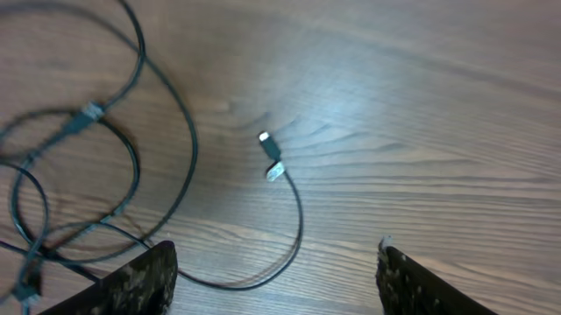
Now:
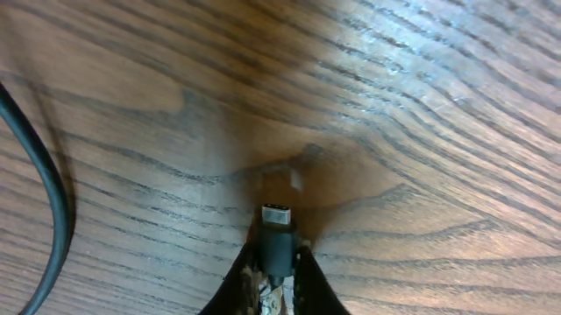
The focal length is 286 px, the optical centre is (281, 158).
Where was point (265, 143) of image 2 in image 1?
[254, 115]
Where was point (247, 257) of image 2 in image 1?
on the gripper
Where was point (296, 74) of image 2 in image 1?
[259, 94]
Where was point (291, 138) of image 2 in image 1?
[261, 112]
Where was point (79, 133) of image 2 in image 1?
[201, 124]
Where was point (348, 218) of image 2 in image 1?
[285, 134]
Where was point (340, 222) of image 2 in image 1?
[283, 137]
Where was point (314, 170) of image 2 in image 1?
[270, 120]
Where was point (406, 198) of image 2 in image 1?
[300, 123]
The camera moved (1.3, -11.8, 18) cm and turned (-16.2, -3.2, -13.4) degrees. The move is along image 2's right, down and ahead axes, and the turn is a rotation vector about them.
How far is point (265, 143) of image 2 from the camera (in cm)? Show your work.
In image 1: (254, 115)
Lens distortion: small
Corrected for the turn = (254, 115) rotated by (16.2, 3.2, 13.4) degrees = (290, 23)
Parallax in y = 23 - 143 = -120 px
Pixels from centre = 23 - 158 = -135 px
Depth = (focal length * move down - pixels from centre * move ahead) / parallax = (286 * (-11.8) - (-135) * 18) / (-120) = (-3374.8 - (-2430)) / (-120) = -944.8 / (-120) = 7.9 cm
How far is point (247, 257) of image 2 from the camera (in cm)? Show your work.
In image 1: it moves with the camera, so can't triangulate
Depth: about 8.0 cm
